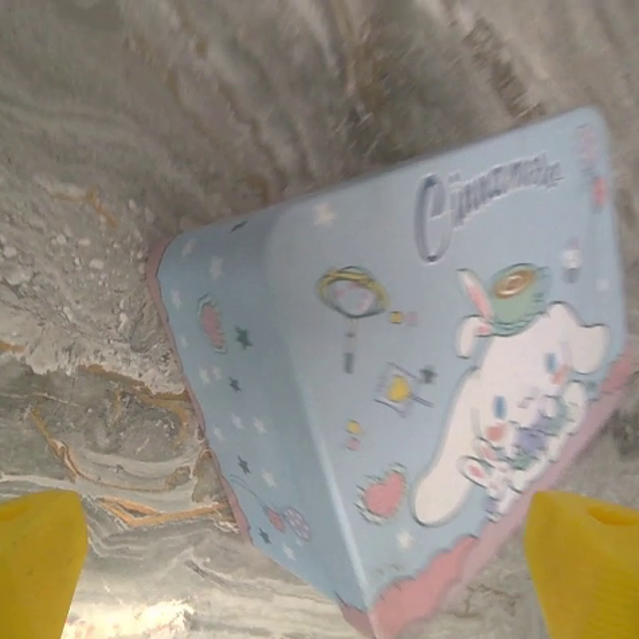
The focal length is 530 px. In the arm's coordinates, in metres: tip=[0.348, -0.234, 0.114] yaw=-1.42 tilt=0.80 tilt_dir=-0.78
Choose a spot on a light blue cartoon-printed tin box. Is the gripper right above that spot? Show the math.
Light blue cartoon-printed tin box: at (399, 338)
Going straight down, the gripper lands at: (111, 430)
Offset right in the image ≈ 0.050 m
Offset up in the image ≈ 0.030 m
Image right, in the arm's axes = (cos(yaw), sin(yaw)) = (cos(-1.42), sin(-1.42)) = (0.150, -0.989)
Image up, in the arm's axes = (-sin(yaw), cos(yaw)) = (0.989, 0.150)
Move = offset right × image right + offset up × image up = 0.050 × (0.150, -0.989) + 0.030 × (0.989, 0.150) = (0.037, -0.045) m
Target = tip + move = (0.348, -0.234) + (0.037, -0.045) = (0.385, -0.279) m
Distance to move = √(0.037² + (-0.045)²) = 0.058 m
Lined up (within 0.02 m)? 0.058 ≥ 0.02, so no
